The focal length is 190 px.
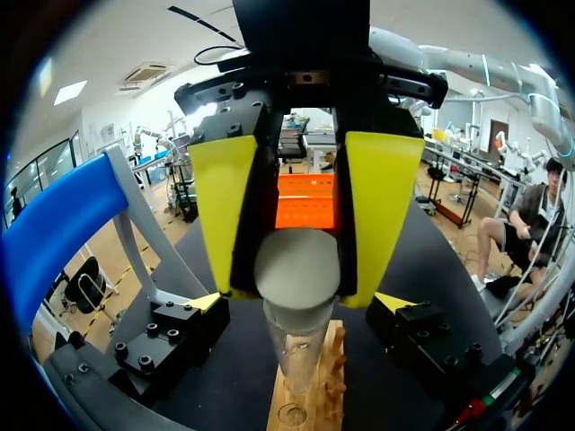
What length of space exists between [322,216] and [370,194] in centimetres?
35.9

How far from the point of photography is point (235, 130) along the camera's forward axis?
65 millimetres

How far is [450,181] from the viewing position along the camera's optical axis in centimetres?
306.3

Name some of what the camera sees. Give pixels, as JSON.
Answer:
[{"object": "tube", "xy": [301, 306]}, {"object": "rack", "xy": [310, 399]}]

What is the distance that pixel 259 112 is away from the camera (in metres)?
0.069

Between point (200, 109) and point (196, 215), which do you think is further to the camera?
point (196, 215)

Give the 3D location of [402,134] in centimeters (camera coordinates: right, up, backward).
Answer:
(4.4, 3.8, -6.4)

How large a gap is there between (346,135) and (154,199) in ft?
12.463

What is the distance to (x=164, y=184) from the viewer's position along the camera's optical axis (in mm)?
3457

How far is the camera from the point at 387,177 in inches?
2.56

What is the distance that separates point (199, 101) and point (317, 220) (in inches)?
14.44

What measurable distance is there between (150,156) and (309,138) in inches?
107.64

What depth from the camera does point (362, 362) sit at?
0.192m

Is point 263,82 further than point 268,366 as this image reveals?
No

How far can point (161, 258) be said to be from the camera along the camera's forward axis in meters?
0.183

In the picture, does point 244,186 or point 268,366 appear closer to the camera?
point 244,186

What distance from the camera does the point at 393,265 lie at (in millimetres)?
337

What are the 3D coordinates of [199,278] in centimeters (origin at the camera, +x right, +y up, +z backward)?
(-18.9, -10.5, -32.8)
